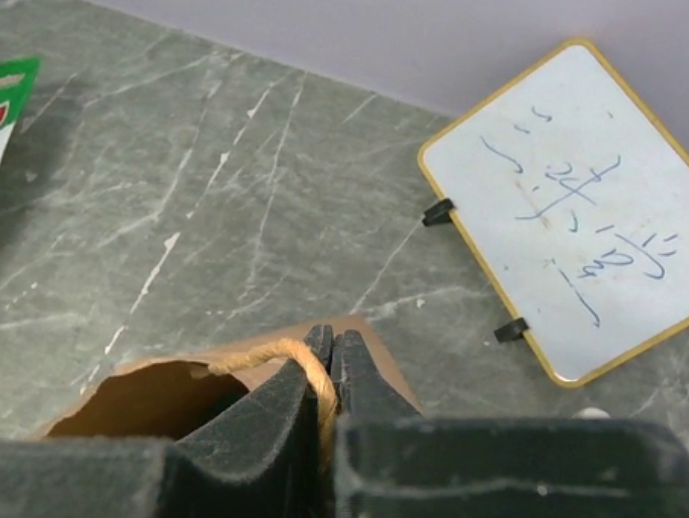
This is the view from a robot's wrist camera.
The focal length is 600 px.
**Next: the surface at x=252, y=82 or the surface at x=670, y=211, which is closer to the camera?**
surface at x=670, y=211

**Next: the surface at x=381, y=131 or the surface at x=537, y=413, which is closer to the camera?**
surface at x=537, y=413

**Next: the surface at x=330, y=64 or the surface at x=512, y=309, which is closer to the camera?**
surface at x=512, y=309

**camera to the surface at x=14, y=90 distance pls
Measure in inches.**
24.9

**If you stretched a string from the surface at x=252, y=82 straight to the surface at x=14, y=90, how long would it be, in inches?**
10.2

